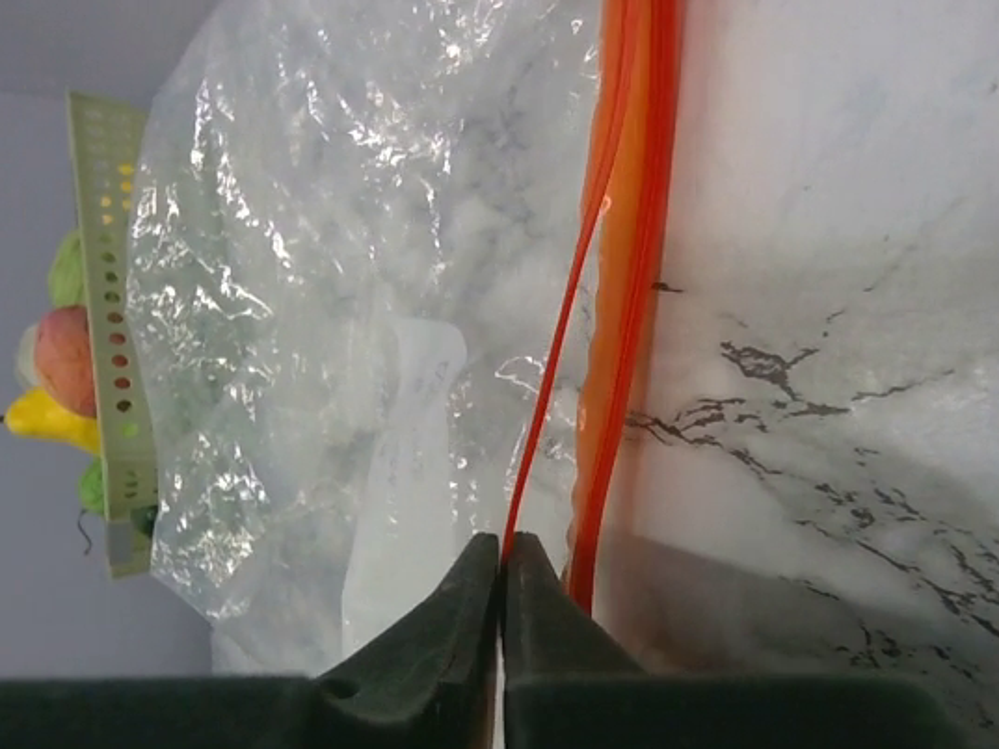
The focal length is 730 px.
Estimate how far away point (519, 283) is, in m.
0.17
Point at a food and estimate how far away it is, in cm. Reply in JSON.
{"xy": [58, 357], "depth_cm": 41.1}
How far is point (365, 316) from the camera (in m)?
0.26
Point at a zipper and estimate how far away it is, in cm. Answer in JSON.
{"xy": [635, 223], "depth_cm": 12.7}
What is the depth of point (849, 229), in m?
0.10
